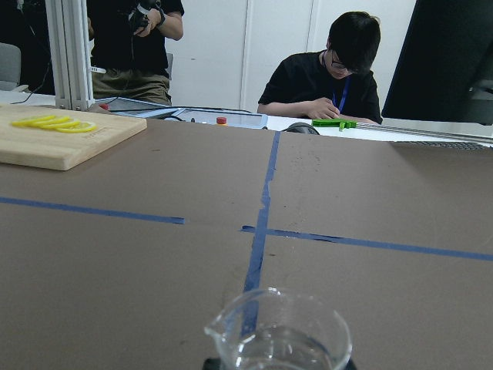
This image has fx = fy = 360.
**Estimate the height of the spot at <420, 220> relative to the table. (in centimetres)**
0.0 centimetres

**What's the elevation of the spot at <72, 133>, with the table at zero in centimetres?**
1.8 centimetres

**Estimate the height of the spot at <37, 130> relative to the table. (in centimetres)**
1.9 centimetres

